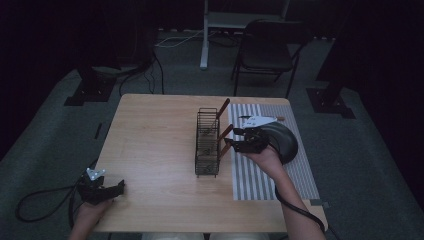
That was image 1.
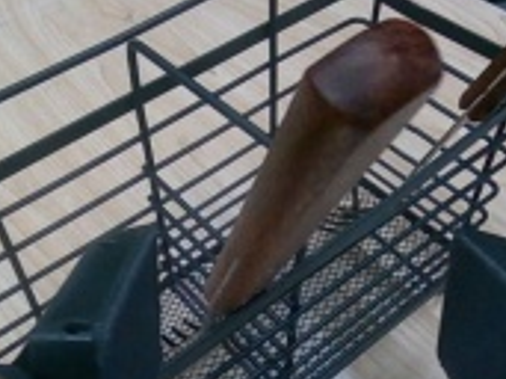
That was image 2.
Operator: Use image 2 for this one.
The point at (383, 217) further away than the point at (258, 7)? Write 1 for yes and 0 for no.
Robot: 0
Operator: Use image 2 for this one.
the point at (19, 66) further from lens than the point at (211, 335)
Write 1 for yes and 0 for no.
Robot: 1
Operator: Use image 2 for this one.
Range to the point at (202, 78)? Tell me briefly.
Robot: Maybe 421 mm.
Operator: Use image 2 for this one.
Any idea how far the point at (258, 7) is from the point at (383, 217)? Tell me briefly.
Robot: Close to 332 mm.
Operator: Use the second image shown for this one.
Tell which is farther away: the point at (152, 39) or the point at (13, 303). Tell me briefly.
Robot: I think the point at (152, 39).
